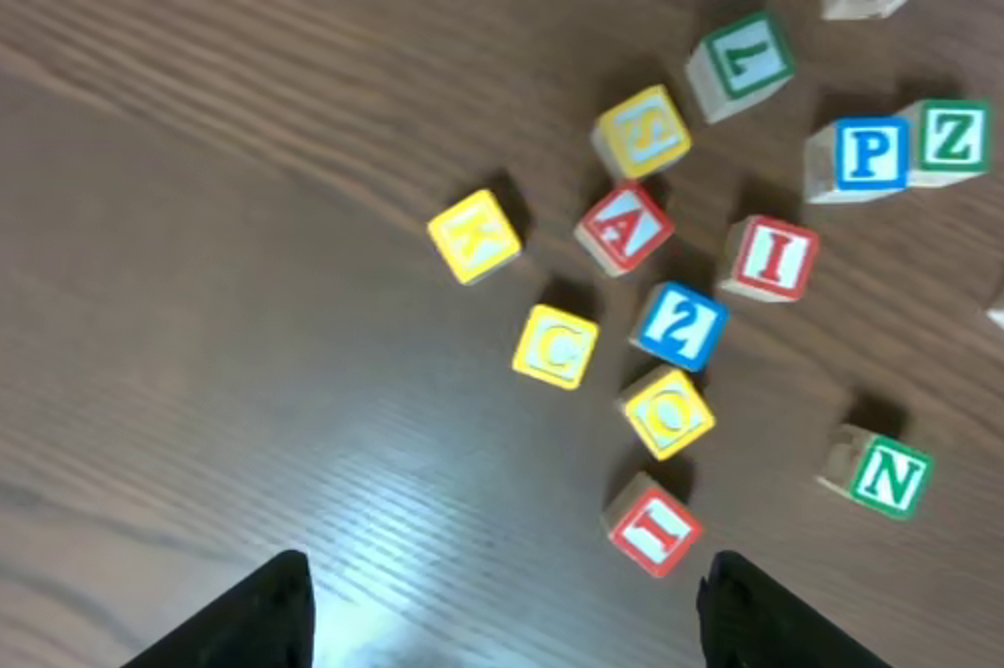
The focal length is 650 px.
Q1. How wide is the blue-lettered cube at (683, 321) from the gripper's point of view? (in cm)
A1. About 3.3 cm across.

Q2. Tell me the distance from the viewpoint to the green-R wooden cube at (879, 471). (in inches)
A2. Around 10.9 in.

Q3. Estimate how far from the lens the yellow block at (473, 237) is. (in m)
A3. About 0.275 m from the camera.

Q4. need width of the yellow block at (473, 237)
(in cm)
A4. I'd estimate 3.0 cm.

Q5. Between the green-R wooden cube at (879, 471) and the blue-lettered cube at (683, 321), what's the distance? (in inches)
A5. Roughly 4.2 in.

